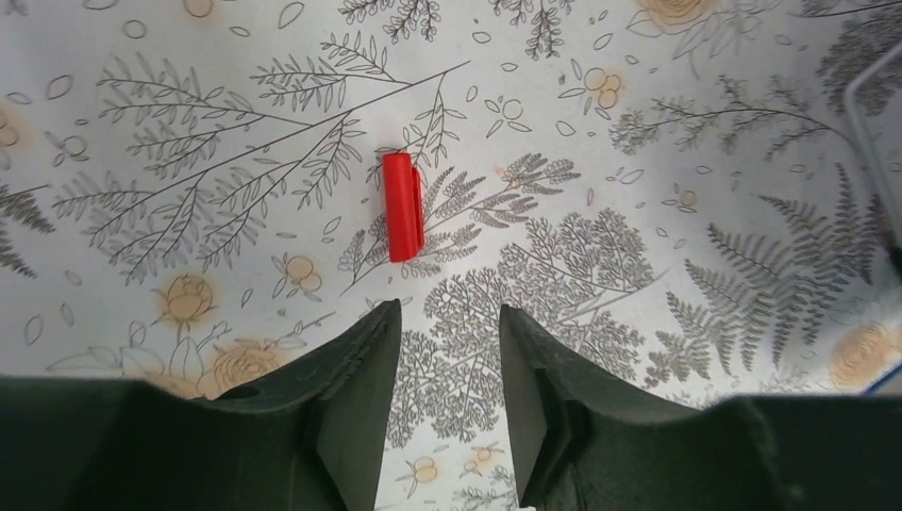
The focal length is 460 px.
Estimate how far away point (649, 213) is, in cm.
20.8
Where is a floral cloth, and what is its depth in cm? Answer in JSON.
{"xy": [652, 204], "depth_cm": 20.7}
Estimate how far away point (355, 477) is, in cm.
8.9
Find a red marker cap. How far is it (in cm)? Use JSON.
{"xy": [402, 176], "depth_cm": 17.4}
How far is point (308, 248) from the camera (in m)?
0.183
